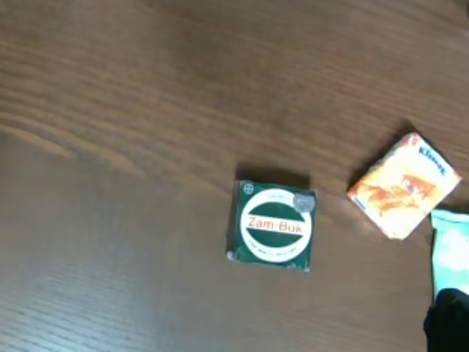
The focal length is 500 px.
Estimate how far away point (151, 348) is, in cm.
38.9
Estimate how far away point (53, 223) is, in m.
0.398
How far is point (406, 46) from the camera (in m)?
0.438
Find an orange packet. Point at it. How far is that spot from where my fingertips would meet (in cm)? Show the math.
Where the fingertips would meet: pixel (179, 317), depth ≈ 9.5 cm
Orange packet: pixel (410, 181), depth ≈ 38.9 cm
Ahead = object depth - fingertip depth = 38.9 - 9.5 = 29.4 cm
Right of the fingertips ≈ 17.9 cm
Down from the fingertips ≈ -0.4 cm
Total distance = √(ahead² + right² + down²) = √(29.4² + 17.9² + (-0.4)²) = 34.4 cm
